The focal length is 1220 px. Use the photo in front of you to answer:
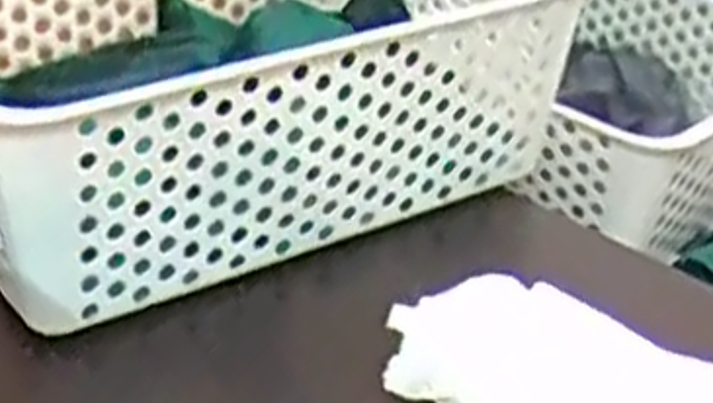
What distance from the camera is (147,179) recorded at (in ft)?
1.54

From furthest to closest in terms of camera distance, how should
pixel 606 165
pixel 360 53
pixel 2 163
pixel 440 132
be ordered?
pixel 606 165 → pixel 440 132 → pixel 360 53 → pixel 2 163

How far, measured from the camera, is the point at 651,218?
2.251 ft

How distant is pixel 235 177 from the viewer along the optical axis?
1.633 feet

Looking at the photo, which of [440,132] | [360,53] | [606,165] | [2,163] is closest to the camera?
[2,163]

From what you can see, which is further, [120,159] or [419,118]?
[419,118]

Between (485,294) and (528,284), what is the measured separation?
1.9cm

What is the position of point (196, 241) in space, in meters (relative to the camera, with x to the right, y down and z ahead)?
(-0.066, 0.017, 0.507)

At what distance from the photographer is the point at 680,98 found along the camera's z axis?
865 millimetres

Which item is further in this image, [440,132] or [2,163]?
[440,132]

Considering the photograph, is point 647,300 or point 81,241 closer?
point 81,241

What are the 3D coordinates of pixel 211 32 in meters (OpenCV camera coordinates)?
(-0.079, -0.093, 0.671)

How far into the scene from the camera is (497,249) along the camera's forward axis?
1.923 ft

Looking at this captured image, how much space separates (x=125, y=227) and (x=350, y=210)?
11.7 cm

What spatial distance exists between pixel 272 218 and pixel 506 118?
131mm

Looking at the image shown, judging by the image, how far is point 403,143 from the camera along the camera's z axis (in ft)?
1.81

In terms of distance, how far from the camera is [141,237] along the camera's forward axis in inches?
19.14

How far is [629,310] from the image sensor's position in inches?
22.88

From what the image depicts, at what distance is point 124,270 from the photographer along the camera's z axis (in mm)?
491

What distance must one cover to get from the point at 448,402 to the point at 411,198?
0.14 m

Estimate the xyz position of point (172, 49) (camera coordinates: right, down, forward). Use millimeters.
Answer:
(-98, -80, 650)

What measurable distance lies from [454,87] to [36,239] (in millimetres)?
198

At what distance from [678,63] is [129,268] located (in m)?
0.50
